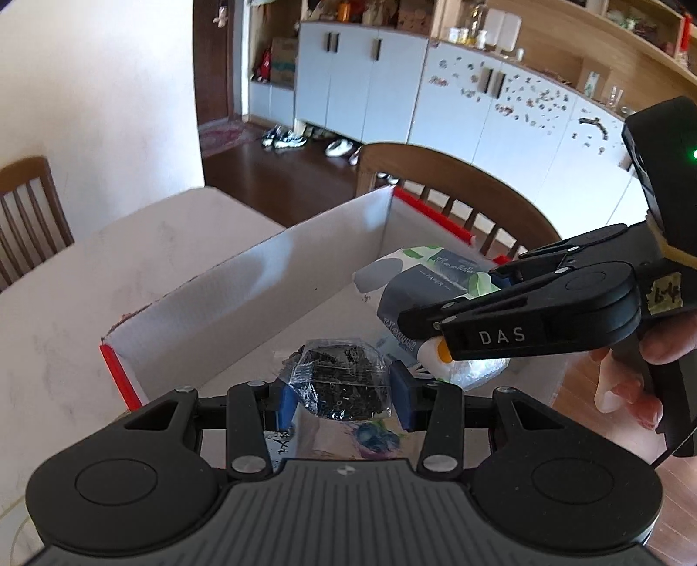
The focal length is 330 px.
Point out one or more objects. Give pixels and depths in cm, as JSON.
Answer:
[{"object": "white cardboard box", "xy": [244, 279], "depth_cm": 22.1}, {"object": "pale table", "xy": [87, 283], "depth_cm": 30.7}]

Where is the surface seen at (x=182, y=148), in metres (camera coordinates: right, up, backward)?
(-0.603, 0.522, -1.008)

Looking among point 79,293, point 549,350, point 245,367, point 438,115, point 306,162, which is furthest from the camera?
point 306,162

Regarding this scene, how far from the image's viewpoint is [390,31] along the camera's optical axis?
56.61 inches

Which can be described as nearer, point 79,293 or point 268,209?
point 79,293

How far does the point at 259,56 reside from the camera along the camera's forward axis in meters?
2.227

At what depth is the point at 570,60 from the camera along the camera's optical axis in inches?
44.04

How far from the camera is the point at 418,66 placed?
1484mm

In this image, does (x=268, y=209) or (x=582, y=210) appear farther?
(x=268, y=209)

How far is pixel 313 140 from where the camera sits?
2.442 m

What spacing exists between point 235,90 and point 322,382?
10.362ft

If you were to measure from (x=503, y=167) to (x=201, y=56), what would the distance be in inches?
100.21

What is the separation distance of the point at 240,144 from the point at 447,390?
8.724ft

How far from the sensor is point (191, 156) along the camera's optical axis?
3.481 ft

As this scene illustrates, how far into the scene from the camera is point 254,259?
0.714ft

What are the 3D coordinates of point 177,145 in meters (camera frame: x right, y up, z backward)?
(-0.612, 0.527, -0.983)

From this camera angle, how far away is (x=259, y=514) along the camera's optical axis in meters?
0.045

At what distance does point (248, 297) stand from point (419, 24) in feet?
6.784
